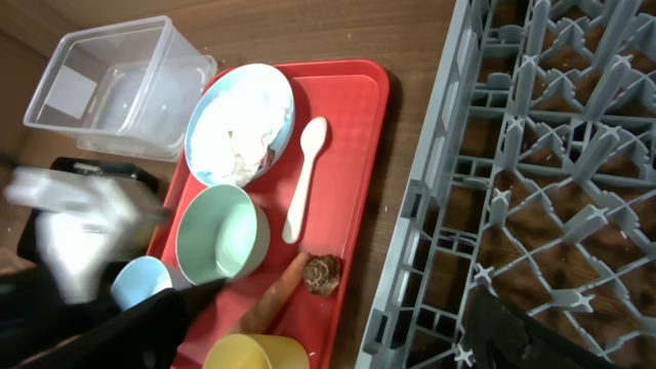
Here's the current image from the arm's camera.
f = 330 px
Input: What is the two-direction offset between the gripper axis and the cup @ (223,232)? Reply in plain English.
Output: Shift 5.0 in to the left and 6.1 in down.
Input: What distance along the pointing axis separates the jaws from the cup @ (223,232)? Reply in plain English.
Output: The cup @ (223,232): 10.9 in.
